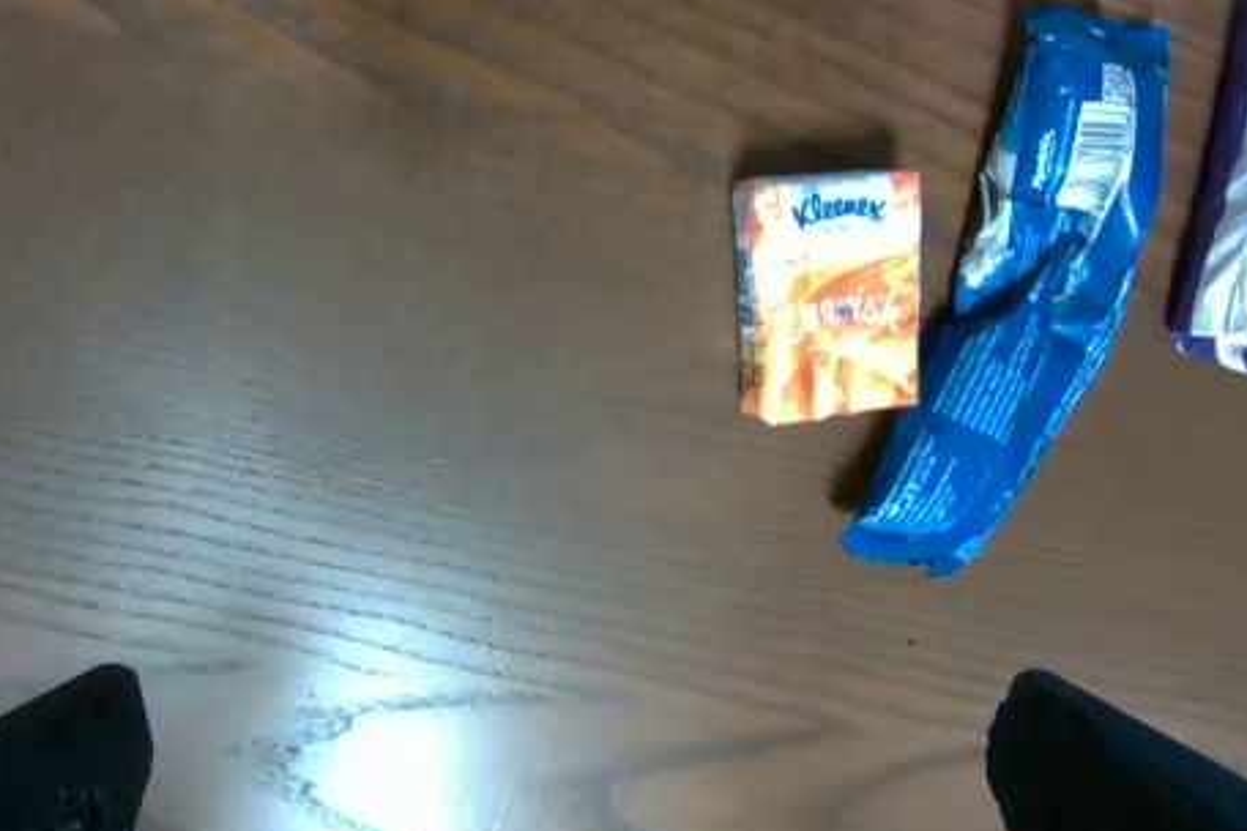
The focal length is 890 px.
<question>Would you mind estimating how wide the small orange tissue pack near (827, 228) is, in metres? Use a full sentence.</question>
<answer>From the image, the width of the small orange tissue pack near (827, 228) is estimated at 0.055 m.</answer>
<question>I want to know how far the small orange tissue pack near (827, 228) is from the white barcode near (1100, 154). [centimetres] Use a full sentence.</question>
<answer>The segment joining the small orange tissue pack near (827, 228) and the white barcode near (1100, 154) has a length of 9.2 cm.</answer>
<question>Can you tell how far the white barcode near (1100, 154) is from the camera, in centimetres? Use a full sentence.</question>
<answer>From where the picture was taken, the white barcode near (1100, 154) is about 27.1 cm away.</answer>
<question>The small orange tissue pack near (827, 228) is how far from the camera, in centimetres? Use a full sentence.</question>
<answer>The depth of the small orange tissue pack near (827, 228) is 26.1 cm.</answer>
